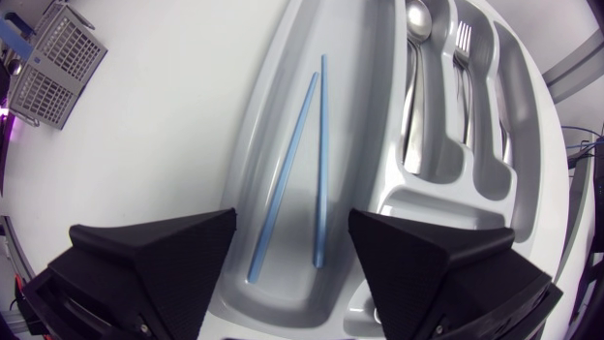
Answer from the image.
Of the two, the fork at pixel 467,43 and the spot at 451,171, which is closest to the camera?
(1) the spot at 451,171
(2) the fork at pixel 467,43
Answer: (1)
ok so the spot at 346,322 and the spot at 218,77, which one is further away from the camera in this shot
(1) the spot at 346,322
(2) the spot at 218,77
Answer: (2)
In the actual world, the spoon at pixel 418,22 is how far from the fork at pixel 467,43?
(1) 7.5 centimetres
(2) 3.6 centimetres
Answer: (1)
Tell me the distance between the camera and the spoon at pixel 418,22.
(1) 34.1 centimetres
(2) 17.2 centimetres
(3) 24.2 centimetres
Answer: (2)
